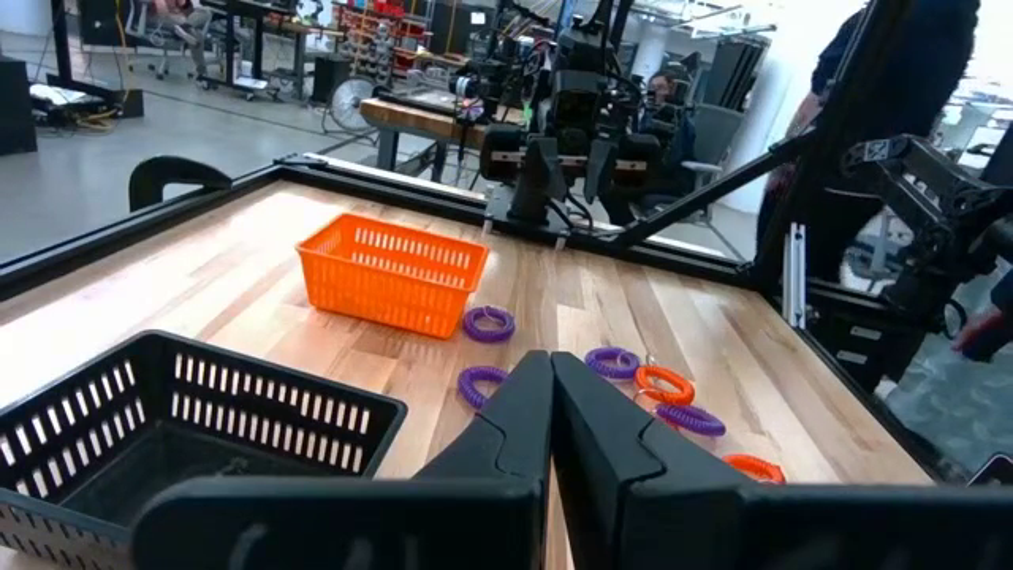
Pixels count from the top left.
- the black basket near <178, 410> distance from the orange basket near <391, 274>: 177 mm
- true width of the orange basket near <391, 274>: 142 mm
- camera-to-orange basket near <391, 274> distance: 418 mm
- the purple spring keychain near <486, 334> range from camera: 466 mm
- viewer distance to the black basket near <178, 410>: 293 mm
